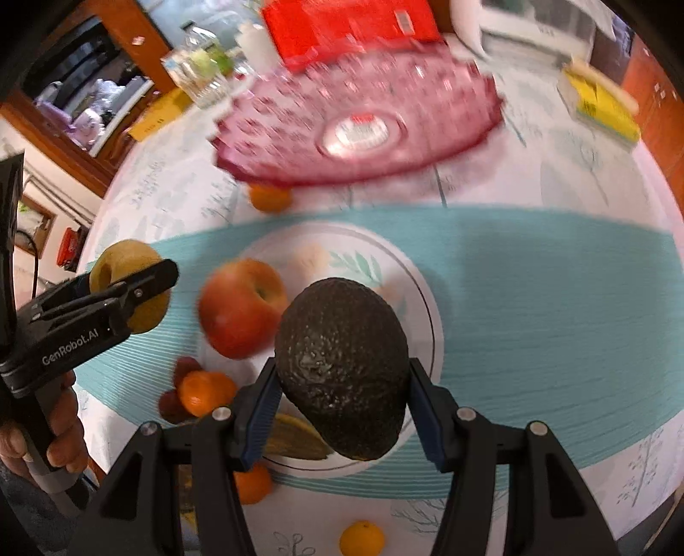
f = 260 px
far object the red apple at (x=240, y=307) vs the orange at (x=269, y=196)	The orange.
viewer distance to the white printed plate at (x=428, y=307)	17.9 cm.
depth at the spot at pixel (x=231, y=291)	15.1 cm.
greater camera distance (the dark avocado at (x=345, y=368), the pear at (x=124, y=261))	The pear.
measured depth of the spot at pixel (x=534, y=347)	15.1 cm.
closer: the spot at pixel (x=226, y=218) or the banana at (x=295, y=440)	The banana at (x=295, y=440).
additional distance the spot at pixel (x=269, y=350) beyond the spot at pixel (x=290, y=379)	10.0 cm.
